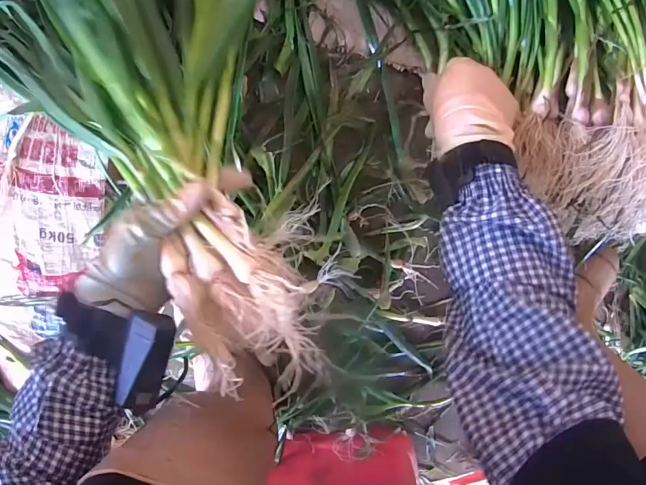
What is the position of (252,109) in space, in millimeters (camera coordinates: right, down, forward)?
(-76, -141, 433)

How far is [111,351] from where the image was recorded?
0.883ft

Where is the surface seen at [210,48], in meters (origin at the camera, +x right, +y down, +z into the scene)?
(-0.092, -0.154, 0.304)

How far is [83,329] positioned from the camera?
0.264 metres

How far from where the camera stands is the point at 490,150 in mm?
308

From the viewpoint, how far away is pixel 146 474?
0.658 feet

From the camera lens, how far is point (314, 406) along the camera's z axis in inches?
18.71

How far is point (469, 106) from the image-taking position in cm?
32.3

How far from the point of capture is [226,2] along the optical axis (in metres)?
0.307

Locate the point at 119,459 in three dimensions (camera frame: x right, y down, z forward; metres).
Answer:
(-0.126, 0.132, 0.212)

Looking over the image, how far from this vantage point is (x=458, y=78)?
335 millimetres

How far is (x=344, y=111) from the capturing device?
0.426 meters

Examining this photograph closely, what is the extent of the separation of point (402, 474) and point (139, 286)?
41.5cm

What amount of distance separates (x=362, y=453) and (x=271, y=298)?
14.43 inches
